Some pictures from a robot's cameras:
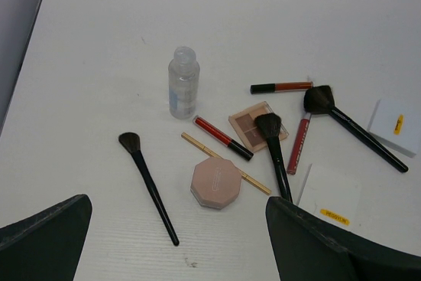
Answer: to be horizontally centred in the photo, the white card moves left.
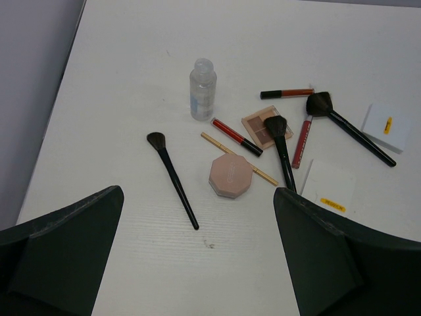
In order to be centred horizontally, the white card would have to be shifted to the left.
